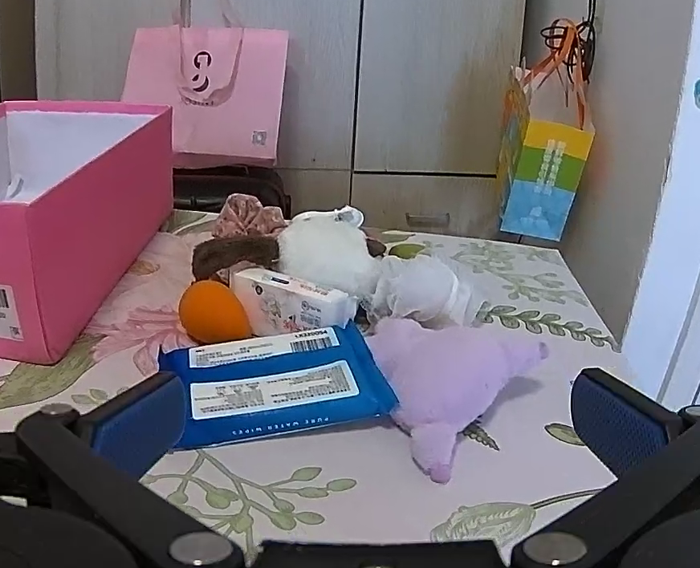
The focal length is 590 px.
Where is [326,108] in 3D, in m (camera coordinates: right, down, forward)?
(-0.050, -0.360, 1.199)

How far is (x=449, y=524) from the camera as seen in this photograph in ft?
0.88

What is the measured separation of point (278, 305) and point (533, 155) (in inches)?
22.78

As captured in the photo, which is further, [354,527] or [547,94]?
[547,94]

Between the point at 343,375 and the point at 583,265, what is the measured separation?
25.68 inches

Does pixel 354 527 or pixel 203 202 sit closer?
pixel 354 527

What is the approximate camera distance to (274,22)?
110.8 centimetres

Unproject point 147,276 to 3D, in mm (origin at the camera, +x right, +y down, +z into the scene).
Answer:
(-165, -5, 468)

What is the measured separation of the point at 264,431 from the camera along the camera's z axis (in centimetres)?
30.9

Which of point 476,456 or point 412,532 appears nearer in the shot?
point 412,532

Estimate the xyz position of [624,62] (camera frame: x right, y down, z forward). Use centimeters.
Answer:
(38.3, -30.7, 73.5)

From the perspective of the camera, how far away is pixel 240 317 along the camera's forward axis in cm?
38.5

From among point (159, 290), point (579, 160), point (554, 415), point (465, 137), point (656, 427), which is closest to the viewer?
point (656, 427)

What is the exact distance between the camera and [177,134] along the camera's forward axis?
1.05 m

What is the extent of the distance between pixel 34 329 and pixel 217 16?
0.95 m

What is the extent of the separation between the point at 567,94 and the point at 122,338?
77.1 cm

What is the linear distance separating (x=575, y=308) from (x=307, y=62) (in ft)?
2.85

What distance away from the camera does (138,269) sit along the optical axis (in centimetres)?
47.8

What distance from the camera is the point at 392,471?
301 millimetres

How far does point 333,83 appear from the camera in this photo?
3.860 ft

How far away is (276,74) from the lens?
1.05 m

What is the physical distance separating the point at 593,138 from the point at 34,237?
0.74 meters

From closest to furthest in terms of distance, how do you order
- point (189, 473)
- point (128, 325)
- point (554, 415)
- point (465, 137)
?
point (189, 473) < point (554, 415) < point (128, 325) < point (465, 137)
